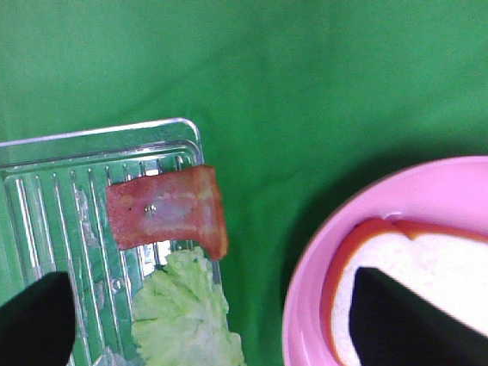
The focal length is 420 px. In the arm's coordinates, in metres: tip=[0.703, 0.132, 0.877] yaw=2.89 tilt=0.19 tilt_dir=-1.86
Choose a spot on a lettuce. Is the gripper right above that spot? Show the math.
Lettuce: pixel (190, 352)
Spot straight below the gripper: (206, 229)
Offset right in the image ~ -0.007 m
Offset up in the image ~ -0.093 m
Image right, in the arm's axes = (cos(yaw), sin(yaw)) = (cos(2.89), sin(2.89)) = (-0.969, 0.249)
Image up, in the arm's axes = (-sin(yaw), cos(yaw)) = (-0.249, -0.969)
Move = offset right * image right + offset up * image up = -0.007 * (-0.969, 0.249) + (-0.093) * (-0.249, -0.969) = (0.030, 0.088) m
Target = tip + move = (0.703, 0.132) + (0.030, 0.088) = (0.733, 0.220) m
Length of the move = sqrt(0.030**2 + 0.088**2) = 0.093 m
Lined up (within 0.02 m)? 0.093 >= 0.02, so no
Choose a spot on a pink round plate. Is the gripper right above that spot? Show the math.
Pink round plate: pixel (445, 191)
Spot straight below the gripper: (206, 229)
Offset right in the image ~ 0.141 m
Offset up in the image ~ 0.010 m
Image right, in the arm's axes = (cos(yaw), sin(yaw)) = (cos(2.89), sin(2.89)) = (-0.969, 0.249)
Image up, in the arm's axes = (-sin(yaw), cos(yaw)) = (-0.249, -0.969)
Move = offset right * image right + offset up * image up = 0.141 * (-0.969, 0.249) + 0.010 * (-0.249, -0.969) = (-0.139, 0.025) m
Target = tip + move = (0.703, 0.132) + (-0.139, 0.025) = (0.564, 0.157) m
Length of the move = sqrt((-0.139)**2 + 0.025**2) = 0.141 m
Lined up (within 0.02 m)? 0.141 >= 0.02, so no
